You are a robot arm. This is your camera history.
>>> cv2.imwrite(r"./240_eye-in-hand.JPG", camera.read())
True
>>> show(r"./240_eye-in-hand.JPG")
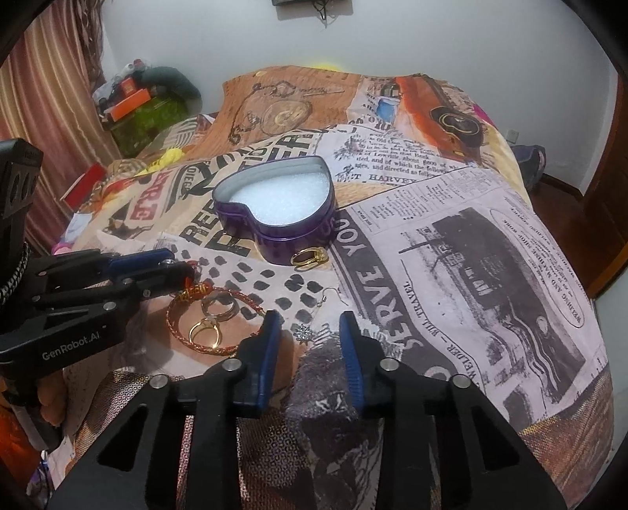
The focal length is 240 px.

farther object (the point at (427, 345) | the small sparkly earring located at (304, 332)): small sparkly earring located at (304, 332)
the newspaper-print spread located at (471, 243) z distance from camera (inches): 6.0
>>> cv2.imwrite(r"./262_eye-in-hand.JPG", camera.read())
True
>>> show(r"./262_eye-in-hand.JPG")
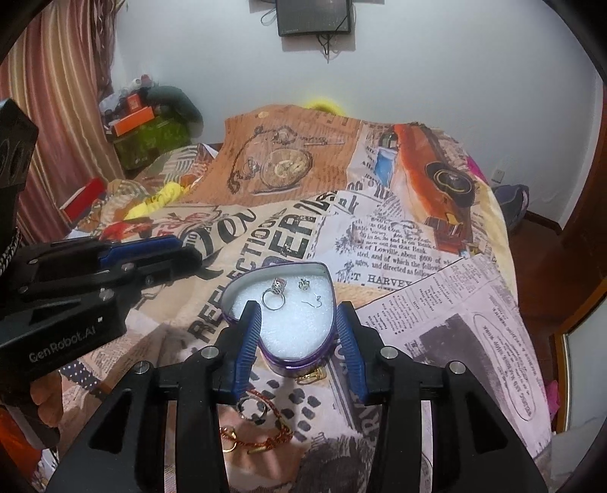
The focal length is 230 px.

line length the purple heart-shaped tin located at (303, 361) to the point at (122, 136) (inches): 67.9
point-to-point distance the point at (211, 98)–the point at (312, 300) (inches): 65.2
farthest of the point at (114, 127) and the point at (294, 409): point at (114, 127)
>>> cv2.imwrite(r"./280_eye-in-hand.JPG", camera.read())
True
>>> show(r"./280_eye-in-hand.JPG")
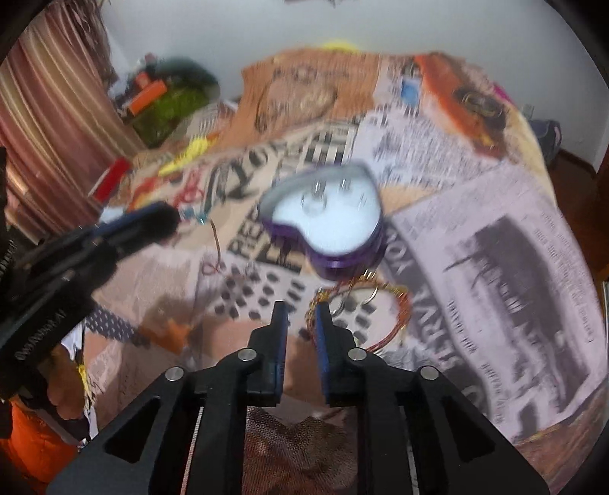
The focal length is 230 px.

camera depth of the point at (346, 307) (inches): 6.0
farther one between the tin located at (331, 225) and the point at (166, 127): point at (166, 127)
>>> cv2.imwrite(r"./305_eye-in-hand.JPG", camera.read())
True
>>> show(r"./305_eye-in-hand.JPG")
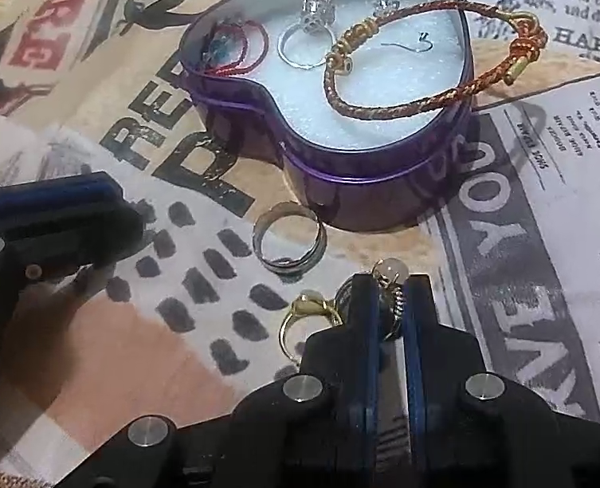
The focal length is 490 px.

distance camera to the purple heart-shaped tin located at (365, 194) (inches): 5.1
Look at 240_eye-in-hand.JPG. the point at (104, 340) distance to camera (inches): 3.2
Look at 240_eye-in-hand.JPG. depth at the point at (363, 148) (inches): 10.1
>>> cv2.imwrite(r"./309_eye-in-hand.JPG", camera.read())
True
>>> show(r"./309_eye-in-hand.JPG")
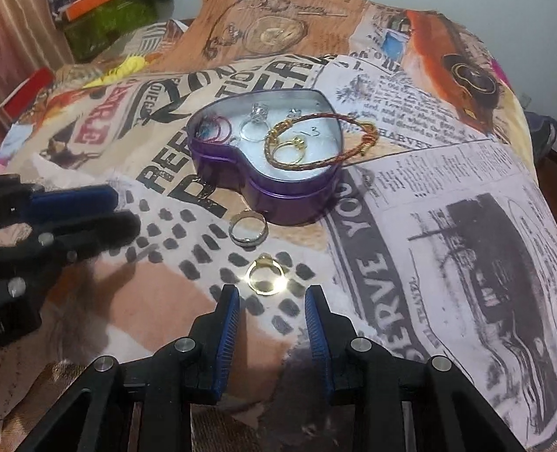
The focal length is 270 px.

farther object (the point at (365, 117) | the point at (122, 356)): point at (365, 117)
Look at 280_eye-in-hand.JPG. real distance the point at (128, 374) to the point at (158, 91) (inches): 62.4
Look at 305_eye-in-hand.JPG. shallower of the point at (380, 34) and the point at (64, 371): point at (64, 371)
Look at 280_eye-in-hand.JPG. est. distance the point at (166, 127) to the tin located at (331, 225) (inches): 62.5
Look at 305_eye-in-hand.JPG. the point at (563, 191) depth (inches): 5.2
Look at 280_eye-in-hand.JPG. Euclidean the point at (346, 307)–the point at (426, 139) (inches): 8.5
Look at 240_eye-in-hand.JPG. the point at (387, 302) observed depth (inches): 5.4
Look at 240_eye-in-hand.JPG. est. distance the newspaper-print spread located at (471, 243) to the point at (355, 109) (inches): 16.0
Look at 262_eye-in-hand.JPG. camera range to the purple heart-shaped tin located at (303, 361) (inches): 6.0
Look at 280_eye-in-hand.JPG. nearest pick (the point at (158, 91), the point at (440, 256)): point at (440, 256)
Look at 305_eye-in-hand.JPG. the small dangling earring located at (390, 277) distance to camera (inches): 5.1
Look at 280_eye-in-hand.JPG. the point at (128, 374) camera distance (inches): 5.8
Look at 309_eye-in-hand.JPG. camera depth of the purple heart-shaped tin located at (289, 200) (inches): 5.4
